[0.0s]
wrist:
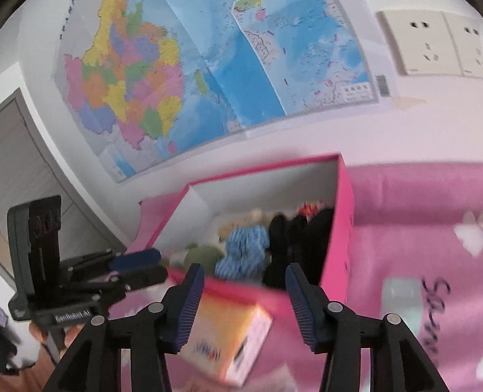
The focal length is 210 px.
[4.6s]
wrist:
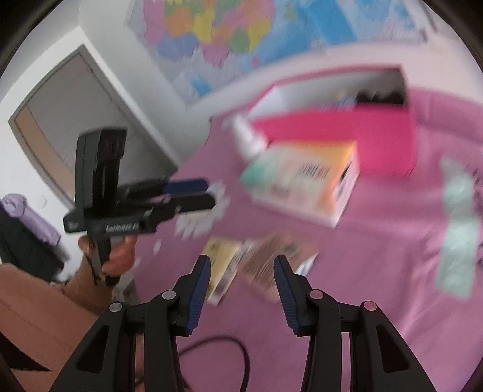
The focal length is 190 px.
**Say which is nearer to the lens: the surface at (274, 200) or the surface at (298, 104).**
the surface at (274, 200)

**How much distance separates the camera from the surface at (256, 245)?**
22.0 cm

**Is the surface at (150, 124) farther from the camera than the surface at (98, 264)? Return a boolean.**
true

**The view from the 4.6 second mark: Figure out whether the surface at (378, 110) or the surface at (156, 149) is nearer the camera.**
the surface at (378, 110)

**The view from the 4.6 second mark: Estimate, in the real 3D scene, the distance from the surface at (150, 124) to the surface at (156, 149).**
23.5 cm

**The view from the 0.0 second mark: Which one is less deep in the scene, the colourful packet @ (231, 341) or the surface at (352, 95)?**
the colourful packet @ (231, 341)

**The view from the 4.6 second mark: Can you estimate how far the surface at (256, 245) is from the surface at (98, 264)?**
20.9 cm

